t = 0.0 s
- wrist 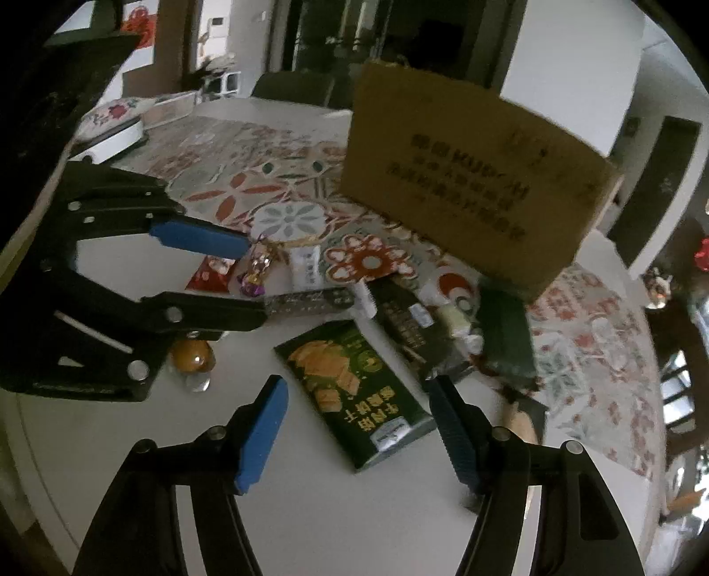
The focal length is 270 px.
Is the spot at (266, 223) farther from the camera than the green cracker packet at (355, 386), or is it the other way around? Ranking the spot at (266, 223) and the green cracker packet at (355, 386) by depth, the farther comes out as the spot at (266, 223).
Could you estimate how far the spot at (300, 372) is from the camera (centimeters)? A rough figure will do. The scene depth at the spot at (300, 372) is 14 cm.
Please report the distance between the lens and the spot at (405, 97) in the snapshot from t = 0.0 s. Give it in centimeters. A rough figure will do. The distance from the camera to the spot at (405, 97) in the snapshot from t = 0.0 s is 17 cm.
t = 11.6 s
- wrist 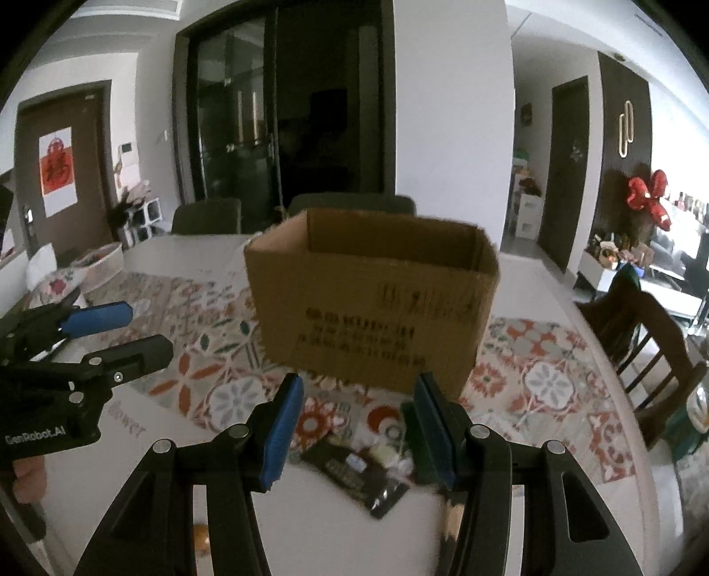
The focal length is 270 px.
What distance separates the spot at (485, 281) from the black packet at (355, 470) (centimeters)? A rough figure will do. The direct distance between the spot at (485, 281) and the black packet at (355, 470) works out to 18 cm.
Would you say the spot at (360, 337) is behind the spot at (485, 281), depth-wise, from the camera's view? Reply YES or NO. YES.
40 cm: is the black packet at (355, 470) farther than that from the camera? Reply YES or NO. NO.
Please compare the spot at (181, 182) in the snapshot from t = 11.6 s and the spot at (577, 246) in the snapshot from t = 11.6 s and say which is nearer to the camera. Between the spot at (181, 182) in the snapshot from t = 11.6 s and the spot at (577, 246) in the snapshot from t = 11.6 s, the one closer to the camera is the spot at (181, 182) in the snapshot from t = 11.6 s.
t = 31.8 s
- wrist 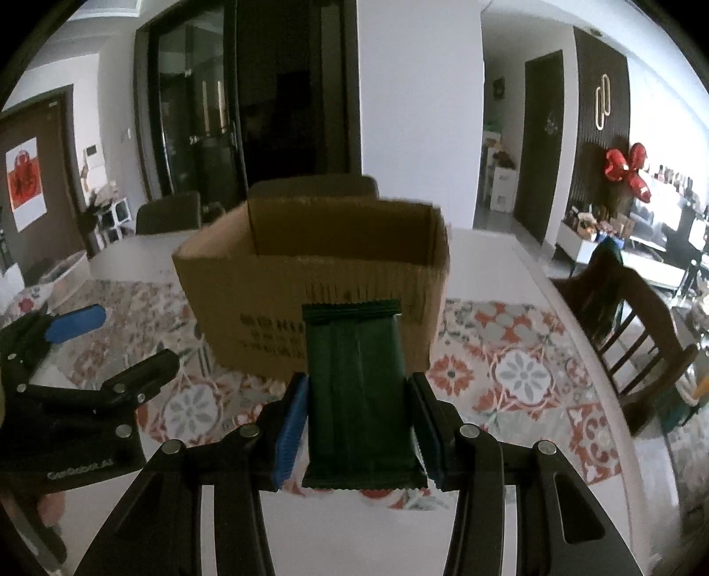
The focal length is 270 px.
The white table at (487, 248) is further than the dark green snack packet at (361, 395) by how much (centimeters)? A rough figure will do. The difference in camera distance, the white table at (487, 248) minus the dark green snack packet at (361, 395), is 41 cm.
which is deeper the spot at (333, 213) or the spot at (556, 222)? Of the spot at (333, 213) and the spot at (556, 222), the more remote from the camera is the spot at (556, 222).
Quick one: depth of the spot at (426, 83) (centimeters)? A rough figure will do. From the viewpoint of this photo, the spot at (426, 83) is 93 cm away.
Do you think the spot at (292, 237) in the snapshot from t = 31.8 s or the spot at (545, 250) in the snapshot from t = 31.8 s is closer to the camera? Measured from the camera, the closer of the spot at (292, 237) in the snapshot from t = 31.8 s and the spot at (545, 250) in the snapshot from t = 31.8 s is the spot at (292, 237) in the snapshot from t = 31.8 s.
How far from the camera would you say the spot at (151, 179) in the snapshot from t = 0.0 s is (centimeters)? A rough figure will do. Measured from the camera, the spot at (151, 179) in the snapshot from t = 0.0 s is 11 cm away.
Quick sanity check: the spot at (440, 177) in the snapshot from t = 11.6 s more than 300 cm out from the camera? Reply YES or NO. NO.
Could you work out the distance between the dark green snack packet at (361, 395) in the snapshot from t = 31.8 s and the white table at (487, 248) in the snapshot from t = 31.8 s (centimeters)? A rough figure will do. Taking depth into account, the dark green snack packet at (361, 395) in the snapshot from t = 31.8 s and the white table at (487, 248) in the snapshot from t = 31.8 s are 52 cm apart.
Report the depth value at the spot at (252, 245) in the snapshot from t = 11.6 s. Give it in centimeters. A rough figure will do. The distance from the camera to the spot at (252, 245) in the snapshot from t = 11.6 s is 25 cm.
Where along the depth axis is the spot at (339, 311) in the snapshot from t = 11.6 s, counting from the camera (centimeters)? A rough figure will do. The depth of the spot at (339, 311) in the snapshot from t = 11.6 s is 24 cm.
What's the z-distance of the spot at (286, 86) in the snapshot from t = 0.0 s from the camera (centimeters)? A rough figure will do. Looking through the camera, the spot at (286, 86) in the snapshot from t = 0.0 s is about 69 cm away.
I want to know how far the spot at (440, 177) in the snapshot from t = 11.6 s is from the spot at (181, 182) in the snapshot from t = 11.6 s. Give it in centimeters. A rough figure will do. The spot at (181, 182) in the snapshot from t = 11.6 s lies at a distance from the spot at (440, 177) in the snapshot from t = 11.6 s of about 175 cm.
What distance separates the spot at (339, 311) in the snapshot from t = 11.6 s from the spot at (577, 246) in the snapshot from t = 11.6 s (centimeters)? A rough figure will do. The spot at (577, 246) in the snapshot from t = 11.6 s lies at a distance from the spot at (339, 311) in the snapshot from t = 11.6 s of about 275 cm.
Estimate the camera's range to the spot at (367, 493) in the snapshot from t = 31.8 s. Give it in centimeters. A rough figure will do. The z-distance from the camera to the spot at (367, 493) in the snapshot from t = 31.8 s is 18 cm.
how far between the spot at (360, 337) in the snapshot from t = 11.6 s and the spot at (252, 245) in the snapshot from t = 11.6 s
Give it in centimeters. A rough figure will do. The spot at (252, 245) in the snapshot from t = 11.6 s lies at a distance from the spot at (360, 337) in the snapshot from t = 11.6 s of about 14 cm.
